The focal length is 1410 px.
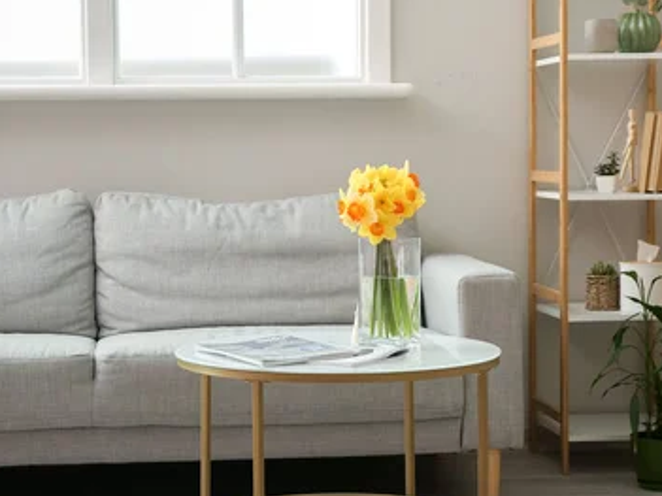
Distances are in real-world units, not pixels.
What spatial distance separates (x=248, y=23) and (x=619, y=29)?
1106mm

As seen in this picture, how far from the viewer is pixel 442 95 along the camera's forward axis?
4.31m

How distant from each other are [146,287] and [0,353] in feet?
1.87

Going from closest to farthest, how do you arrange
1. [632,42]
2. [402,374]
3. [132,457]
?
[402,374] < [132,457] < [632,42]

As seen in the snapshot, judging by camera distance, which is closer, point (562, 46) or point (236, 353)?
point (236, 353)

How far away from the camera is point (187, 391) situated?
11.1 feet

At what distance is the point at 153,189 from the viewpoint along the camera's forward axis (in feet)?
13.8

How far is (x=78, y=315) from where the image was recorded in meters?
3.80

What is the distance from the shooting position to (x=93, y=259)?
12.8ft

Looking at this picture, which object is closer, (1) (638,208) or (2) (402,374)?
(2) (402,374)

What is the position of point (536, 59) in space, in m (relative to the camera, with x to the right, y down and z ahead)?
(0.63, -0.58, 4.34)

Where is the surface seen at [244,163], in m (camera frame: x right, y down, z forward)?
(-0.26, -0.26, 4.23)

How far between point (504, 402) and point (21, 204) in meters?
1.44

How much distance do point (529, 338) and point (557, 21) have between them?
0.97 m

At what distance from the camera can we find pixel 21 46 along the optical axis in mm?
4197

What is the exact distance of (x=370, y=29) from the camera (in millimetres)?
4249

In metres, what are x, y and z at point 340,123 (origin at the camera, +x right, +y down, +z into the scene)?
(0.03, -0.38, 4.27)

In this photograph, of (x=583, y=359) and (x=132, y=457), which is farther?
(x=583, y=359)

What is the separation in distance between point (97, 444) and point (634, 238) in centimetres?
187

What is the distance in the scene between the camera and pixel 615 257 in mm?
4394

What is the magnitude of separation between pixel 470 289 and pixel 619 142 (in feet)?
3.56

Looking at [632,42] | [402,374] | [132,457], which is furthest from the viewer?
[632,42]

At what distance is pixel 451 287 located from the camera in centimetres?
361
